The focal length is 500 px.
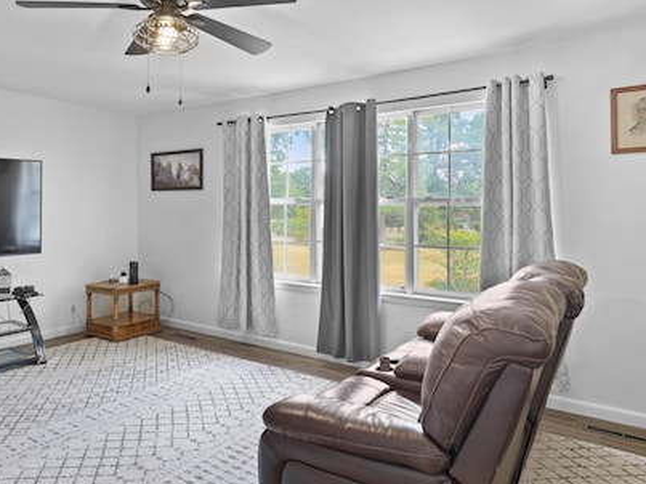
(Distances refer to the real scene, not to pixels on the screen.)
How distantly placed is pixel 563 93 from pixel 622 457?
7.47 ft

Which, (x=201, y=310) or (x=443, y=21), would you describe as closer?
(x=443, y=21)

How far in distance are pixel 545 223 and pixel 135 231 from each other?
14.6 feet

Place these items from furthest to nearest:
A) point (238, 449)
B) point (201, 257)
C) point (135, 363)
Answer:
point (201, 257) → point (135, 363) → point (238, 449)

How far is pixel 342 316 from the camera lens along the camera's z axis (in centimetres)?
446

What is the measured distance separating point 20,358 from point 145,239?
2156 millimetres

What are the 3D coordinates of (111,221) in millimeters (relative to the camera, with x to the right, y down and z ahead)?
(-2488, -235, 5585)

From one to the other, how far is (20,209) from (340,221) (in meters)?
2.87

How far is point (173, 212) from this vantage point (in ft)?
18.4

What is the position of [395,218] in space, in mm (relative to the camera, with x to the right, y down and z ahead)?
(591, -204, 4368)

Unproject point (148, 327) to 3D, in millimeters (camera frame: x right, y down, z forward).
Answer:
(-1916, 932, 5283)

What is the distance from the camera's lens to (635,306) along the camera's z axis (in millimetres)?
3480

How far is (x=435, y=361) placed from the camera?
1.60 meters

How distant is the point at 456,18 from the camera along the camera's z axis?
3.07m

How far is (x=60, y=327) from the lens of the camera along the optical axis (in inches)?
200

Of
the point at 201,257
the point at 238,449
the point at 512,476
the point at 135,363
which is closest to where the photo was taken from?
the point at 512,476

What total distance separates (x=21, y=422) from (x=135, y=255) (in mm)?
3099

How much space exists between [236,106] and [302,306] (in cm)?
217

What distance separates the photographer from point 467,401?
1562mm

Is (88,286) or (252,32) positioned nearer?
(252,32)

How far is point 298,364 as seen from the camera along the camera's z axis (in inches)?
176

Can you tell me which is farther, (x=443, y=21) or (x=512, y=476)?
(x=443, y=21)

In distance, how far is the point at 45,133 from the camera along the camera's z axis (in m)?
4.81
